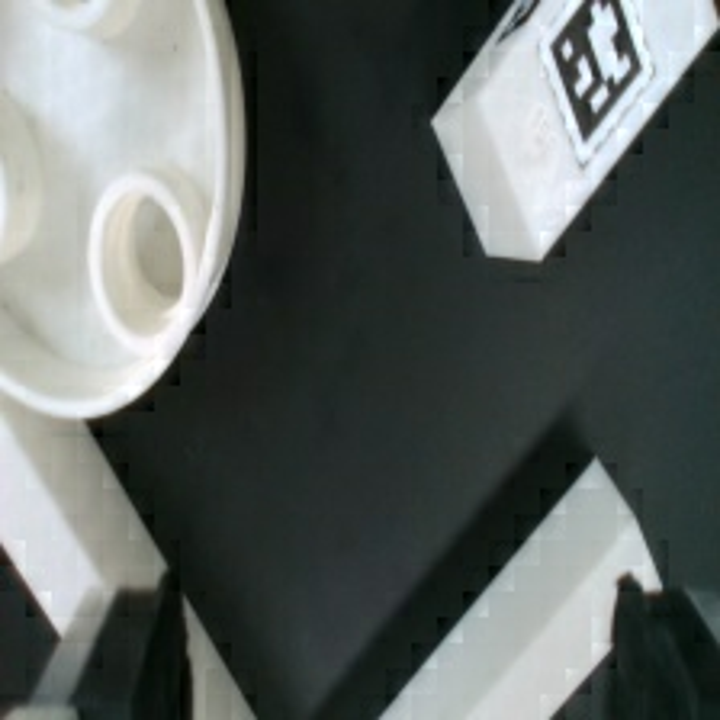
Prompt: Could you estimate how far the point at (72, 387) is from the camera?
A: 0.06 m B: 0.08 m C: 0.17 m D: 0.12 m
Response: C

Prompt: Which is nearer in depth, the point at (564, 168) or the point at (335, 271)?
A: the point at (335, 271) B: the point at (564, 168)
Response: B

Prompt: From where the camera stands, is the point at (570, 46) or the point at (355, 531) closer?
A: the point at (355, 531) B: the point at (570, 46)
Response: B

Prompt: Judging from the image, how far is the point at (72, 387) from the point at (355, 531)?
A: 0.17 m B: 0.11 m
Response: B

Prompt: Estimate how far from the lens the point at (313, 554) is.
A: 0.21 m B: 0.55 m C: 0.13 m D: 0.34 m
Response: A

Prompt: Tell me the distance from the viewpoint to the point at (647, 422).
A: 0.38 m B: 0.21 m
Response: B

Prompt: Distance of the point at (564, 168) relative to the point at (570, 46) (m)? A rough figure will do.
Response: 0.02 m.

